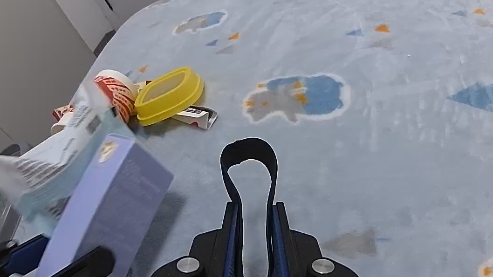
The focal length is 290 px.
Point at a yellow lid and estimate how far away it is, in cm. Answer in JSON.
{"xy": [175, 91], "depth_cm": 24.3}
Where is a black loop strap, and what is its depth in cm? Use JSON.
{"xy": [245, 149], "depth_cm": 13.0}
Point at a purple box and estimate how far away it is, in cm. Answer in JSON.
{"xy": [110, 210], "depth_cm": 13.9}
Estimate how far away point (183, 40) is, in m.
0.372
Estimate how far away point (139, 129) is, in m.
0.277
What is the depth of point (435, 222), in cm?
13.5
